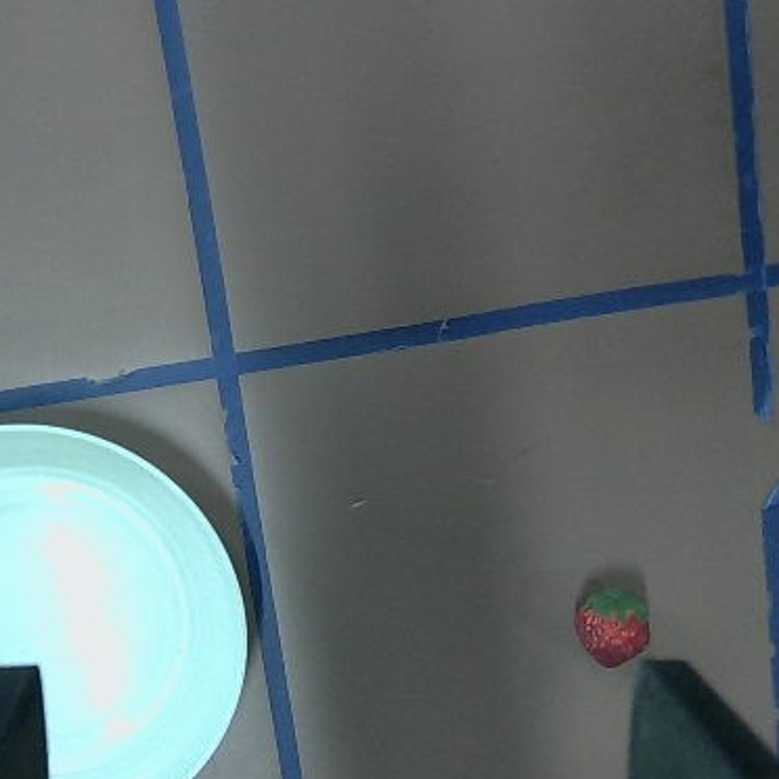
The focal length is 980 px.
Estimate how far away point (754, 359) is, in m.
0.44
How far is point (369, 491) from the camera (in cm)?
45.4
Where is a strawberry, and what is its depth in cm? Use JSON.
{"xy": [610, 618], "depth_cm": 43.7}
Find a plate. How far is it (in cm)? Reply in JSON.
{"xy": [9, 545], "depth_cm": 45.6}
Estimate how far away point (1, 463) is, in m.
0.44
